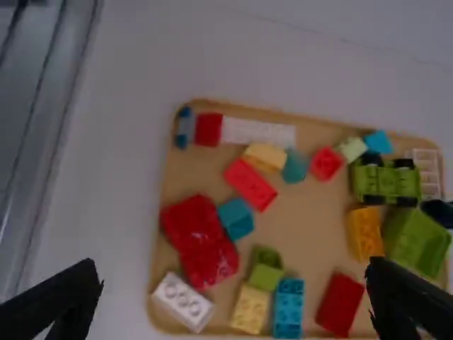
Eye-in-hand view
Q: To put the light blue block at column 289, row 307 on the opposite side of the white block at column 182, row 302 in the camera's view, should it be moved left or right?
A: Left
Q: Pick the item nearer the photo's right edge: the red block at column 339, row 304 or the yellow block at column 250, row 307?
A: The red block
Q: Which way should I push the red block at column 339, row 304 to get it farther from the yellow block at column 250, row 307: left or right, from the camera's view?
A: Right
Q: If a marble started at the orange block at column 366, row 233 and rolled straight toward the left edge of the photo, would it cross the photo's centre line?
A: Yes
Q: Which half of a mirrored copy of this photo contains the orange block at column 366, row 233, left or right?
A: Left
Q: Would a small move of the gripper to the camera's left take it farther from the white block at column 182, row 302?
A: No
